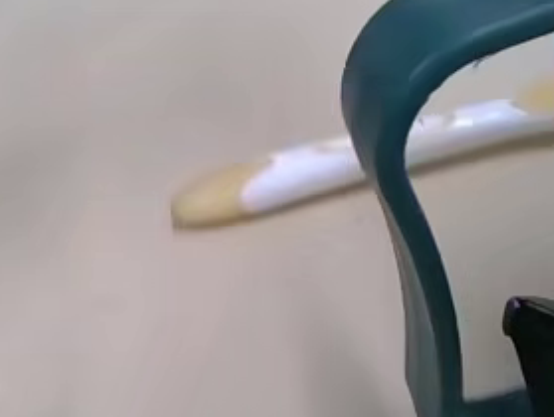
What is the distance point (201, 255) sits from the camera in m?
0.219

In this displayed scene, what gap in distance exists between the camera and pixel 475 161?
0.708ft

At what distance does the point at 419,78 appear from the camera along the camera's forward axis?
8.7 centimetres

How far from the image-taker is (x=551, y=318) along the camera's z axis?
3.82 inches

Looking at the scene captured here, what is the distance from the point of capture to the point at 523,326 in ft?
0.345
